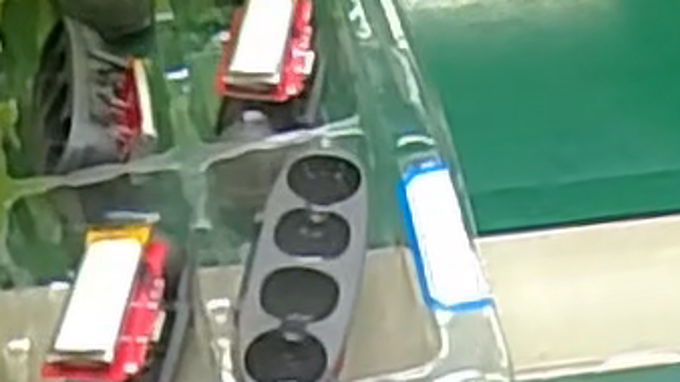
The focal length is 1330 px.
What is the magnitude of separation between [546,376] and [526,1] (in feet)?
0.434

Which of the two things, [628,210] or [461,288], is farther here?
[628,210]

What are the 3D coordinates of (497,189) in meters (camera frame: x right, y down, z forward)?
(0.040, 0.000, 0.332)

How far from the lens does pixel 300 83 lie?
330 millimetres

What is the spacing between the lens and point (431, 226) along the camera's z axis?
0.283 metres

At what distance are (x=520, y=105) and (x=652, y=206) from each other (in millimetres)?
46

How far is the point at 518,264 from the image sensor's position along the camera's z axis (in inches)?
12.48

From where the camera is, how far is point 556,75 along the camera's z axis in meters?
0.364

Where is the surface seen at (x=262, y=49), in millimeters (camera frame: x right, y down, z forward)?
(-19, -35, 328)

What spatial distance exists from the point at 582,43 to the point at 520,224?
2.89 inches

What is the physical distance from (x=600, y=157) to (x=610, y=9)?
0.210ft

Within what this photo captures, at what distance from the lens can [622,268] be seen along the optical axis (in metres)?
0.316

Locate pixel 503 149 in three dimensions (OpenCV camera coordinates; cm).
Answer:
(4.2, -1.1, 34.2)

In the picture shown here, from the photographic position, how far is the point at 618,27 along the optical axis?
379mm

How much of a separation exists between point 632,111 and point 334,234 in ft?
0.338

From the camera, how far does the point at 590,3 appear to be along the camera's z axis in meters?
0.387

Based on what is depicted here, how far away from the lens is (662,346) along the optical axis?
0.989ft

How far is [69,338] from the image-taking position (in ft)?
0.915

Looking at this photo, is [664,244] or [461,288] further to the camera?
[664,244]

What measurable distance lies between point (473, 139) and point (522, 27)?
5.3 cm
